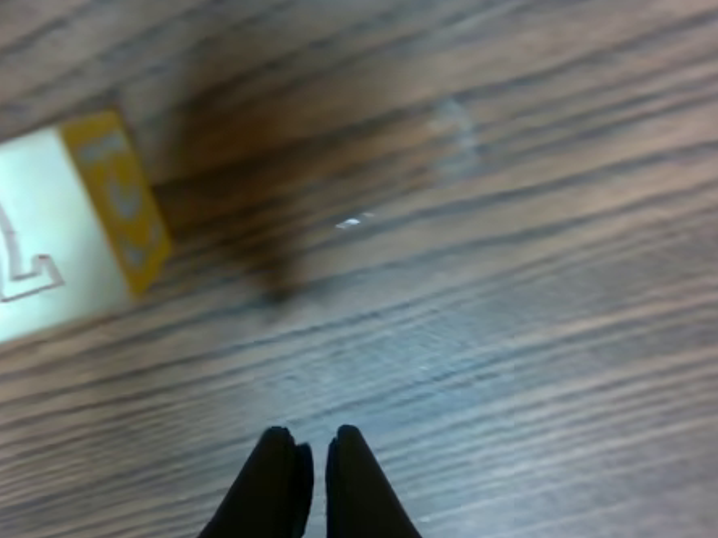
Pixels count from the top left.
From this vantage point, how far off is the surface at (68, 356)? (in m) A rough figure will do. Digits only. 0.11
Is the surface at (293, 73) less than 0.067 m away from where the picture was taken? No
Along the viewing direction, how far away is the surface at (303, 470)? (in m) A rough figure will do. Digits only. 0.09
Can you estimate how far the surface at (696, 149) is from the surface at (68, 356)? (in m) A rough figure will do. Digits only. 0.14
